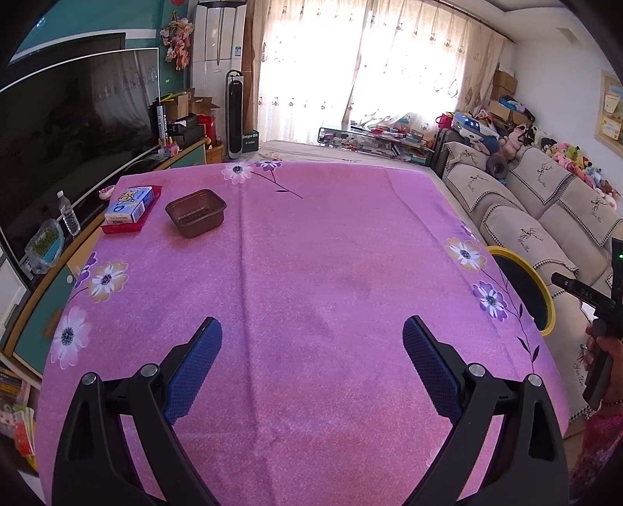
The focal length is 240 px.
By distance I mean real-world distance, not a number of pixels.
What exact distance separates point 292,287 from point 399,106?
9.446 ft

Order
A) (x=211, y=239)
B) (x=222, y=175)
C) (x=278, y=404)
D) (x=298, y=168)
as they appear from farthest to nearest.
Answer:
1. (x=298, y=168)
2. (x=222, y=175)
3. (x=211, y=239)
4. (x=278, y=404)

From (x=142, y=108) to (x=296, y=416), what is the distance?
1.990 metres

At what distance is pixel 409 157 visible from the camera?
225.9 cm

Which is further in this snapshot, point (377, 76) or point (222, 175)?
point (377, 76)

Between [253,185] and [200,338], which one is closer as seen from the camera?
[200,338]

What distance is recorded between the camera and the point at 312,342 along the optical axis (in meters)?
0.192

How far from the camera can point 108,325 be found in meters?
0.167

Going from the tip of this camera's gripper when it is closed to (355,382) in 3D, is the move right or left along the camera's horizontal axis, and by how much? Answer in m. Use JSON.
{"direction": "right", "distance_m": 0.037}

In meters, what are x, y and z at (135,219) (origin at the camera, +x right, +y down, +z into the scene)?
(-0.244, -0.052, 0.271)

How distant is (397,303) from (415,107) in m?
2.887

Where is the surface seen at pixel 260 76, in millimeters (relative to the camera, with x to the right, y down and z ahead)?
(-548, -2042, 2114)

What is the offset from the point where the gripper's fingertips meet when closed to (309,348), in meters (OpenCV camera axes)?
(0.001, 0.041, 0.057)

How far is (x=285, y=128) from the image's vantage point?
2.535m

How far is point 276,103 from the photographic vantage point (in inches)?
92.01

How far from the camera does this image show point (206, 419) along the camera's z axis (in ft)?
0.434

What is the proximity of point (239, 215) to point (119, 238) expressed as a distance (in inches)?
7.11

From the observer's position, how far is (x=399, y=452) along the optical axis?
124 mm

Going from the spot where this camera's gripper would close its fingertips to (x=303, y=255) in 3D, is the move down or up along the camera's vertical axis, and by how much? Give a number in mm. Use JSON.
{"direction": "up", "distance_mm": 36}

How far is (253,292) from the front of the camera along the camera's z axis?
22.4cm

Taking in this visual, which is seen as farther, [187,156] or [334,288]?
[187,156]

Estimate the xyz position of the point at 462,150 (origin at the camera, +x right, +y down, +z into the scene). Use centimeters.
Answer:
(141.8, -98.6, 172.4)

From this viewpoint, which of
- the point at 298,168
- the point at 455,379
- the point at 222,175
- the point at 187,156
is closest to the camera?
the point at 455,379

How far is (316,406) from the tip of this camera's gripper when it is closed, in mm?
79

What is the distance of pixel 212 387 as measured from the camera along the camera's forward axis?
0.152 meters

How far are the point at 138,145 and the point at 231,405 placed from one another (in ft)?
6.190

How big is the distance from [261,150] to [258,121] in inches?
30.46
